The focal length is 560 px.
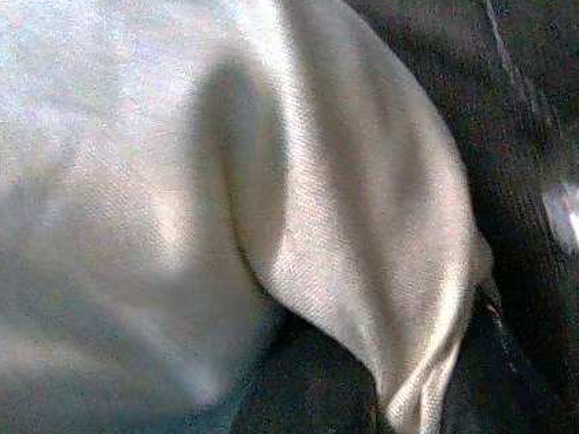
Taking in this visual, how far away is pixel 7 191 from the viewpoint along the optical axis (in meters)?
0.07

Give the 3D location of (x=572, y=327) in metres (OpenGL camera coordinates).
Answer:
(0.042, -0.016, -0.078)

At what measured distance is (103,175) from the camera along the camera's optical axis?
0.07 metres

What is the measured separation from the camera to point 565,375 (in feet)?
0.26

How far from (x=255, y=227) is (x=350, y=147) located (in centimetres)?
1.5

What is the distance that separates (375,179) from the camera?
67 millimetres

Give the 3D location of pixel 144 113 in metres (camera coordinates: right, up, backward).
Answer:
(-0.017, 0.012, -0.067)

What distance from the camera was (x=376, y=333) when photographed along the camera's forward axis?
0.209 feet

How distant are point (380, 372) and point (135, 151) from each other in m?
0.04

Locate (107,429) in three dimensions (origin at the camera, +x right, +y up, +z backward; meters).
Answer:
(-0.022, -0.026, -0.069)

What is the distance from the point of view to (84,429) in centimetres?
6.8

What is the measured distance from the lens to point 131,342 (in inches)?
2.61

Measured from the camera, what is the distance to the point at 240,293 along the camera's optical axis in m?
0.07

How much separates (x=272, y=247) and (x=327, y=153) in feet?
0.04

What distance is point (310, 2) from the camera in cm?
7.1

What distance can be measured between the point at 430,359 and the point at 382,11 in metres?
0.07

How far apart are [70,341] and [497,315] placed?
5.2cm
